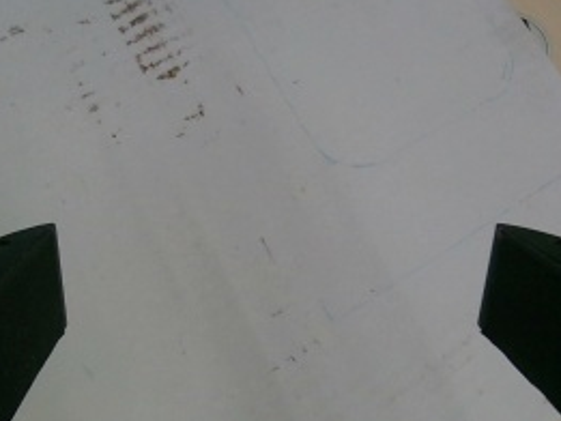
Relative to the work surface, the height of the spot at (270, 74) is 0.000 m.
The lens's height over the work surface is 0.279 m.
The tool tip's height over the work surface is 0.170 m.
